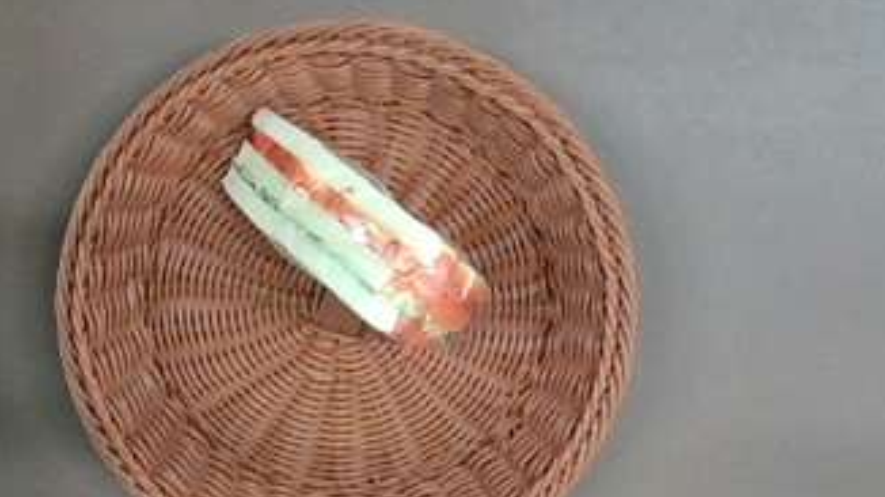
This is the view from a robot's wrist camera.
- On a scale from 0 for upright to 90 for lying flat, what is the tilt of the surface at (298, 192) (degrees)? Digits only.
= 43
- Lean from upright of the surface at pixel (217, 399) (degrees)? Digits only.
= 87
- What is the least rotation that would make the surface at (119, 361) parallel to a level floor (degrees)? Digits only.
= 57
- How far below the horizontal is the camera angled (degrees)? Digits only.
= 82
